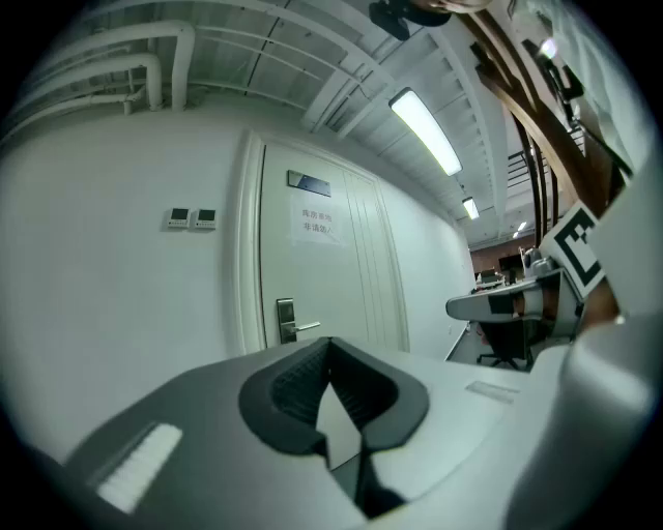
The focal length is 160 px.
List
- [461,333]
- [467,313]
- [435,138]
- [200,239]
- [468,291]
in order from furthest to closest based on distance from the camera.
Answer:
[468,291] > [461,333] > [435,138] > [200,239] > [467,313]

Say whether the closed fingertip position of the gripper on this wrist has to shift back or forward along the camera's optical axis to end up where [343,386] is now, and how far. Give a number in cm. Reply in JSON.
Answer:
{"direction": "back", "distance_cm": 2.5}

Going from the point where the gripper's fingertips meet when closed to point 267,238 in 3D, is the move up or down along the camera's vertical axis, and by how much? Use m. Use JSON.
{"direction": "up", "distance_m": 0.165}

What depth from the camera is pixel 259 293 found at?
574 mm

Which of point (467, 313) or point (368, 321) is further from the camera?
point (368, 321)

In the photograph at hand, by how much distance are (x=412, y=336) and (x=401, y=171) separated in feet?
6.458

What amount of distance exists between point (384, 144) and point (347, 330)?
1.779 m

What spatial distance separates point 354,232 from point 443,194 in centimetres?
259.7

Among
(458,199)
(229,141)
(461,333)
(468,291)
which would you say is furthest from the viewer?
(468,291)

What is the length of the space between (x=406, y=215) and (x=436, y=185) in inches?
53.97

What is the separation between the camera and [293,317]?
2.031 ft

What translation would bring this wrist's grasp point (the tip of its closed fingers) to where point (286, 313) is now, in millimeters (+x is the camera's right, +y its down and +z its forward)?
(-190, 145, 497)

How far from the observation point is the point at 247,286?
1.786ft

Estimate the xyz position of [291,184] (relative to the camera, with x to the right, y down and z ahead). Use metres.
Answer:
(-0.210, -0.424, 0.761)

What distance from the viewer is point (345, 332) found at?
0.759 metres

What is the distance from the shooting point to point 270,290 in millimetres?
602

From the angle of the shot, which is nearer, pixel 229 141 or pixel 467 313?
pixel 467 313

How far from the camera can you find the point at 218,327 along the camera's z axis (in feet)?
1.507

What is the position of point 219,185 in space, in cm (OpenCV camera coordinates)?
(-48.5, -34.2, 54.9)

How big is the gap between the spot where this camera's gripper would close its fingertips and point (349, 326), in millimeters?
730

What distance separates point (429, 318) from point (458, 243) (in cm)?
262.7

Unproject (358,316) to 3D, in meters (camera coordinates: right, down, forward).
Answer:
(0.153, 0.286, 0.833)

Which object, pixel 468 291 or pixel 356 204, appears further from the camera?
pixel 468 291

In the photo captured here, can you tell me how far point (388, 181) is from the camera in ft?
4.801

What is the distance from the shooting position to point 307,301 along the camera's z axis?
26.77 inches

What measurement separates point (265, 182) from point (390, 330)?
113.3cm

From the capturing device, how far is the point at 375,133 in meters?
1.212
